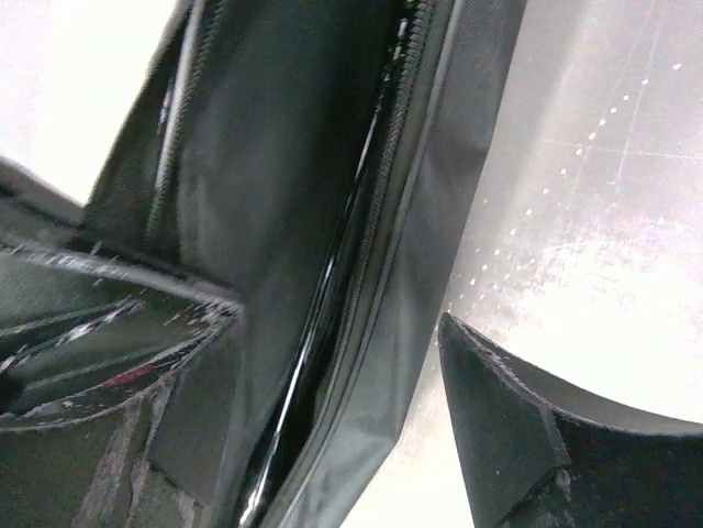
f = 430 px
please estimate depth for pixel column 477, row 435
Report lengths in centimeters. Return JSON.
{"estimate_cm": 11.0}
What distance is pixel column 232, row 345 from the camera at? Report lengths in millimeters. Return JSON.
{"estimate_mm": 138}
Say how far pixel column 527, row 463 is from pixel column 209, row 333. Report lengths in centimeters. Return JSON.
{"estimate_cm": 8.6}
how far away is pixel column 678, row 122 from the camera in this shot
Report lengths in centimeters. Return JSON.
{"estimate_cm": 23.5}
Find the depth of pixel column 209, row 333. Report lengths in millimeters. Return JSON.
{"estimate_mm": 121}
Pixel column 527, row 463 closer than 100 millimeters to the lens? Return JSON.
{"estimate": true}
